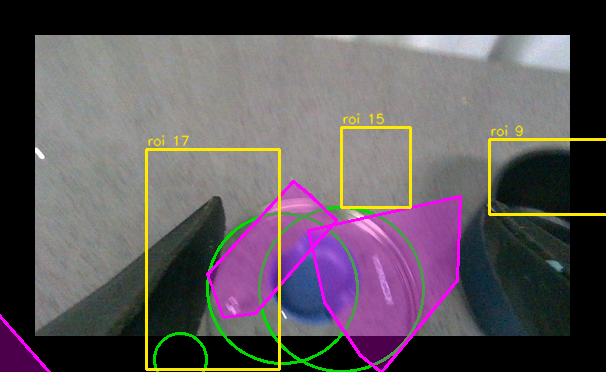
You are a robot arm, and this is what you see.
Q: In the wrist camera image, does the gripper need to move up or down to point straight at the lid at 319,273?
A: down
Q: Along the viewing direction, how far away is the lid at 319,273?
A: 23.7 cm
